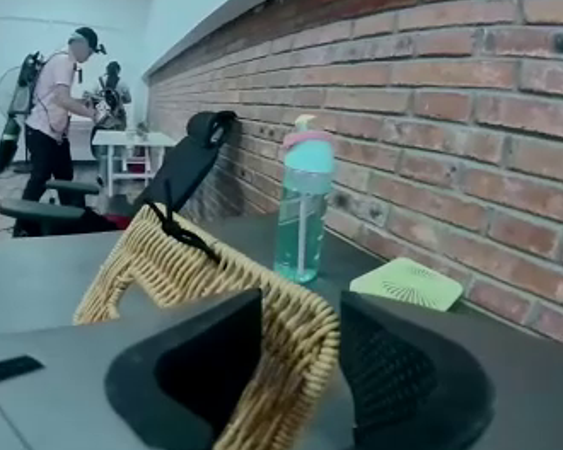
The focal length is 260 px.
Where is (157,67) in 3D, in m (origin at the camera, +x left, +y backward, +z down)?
(1.429, -2.391, -1.685)

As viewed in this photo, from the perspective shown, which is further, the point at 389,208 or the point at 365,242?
the point at 365,242

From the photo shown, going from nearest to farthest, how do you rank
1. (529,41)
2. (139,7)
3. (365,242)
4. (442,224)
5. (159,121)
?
(529,41) < (442,224) < (365,242) < (159,121) < (139,7)

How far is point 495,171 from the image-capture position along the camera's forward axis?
0.322 metres

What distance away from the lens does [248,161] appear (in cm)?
96.9

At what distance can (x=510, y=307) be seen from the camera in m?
0.334

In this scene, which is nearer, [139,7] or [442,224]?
[442,224]

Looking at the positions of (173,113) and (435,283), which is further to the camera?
(173,113)

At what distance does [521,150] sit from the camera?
0.926 ft

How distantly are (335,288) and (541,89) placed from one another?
1.508 feet

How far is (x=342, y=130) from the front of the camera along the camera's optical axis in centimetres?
57.1

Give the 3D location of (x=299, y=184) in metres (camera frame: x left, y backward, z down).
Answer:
(-0.027, -0.384, -0.060)

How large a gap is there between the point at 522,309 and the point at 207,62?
1.646 m

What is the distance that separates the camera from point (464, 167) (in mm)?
362

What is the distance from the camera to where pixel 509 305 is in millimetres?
337

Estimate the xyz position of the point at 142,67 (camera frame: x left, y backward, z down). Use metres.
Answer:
(2.069, -3.037, -2.159)

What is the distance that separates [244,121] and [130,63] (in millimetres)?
3740

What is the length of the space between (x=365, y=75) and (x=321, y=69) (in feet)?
0.512

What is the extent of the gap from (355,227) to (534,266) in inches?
14.44

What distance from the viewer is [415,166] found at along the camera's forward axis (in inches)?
17.21

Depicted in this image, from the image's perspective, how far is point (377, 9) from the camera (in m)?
0.412

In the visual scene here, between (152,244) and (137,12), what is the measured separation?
4737mm

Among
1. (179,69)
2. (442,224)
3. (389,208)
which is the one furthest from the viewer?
(179,69)
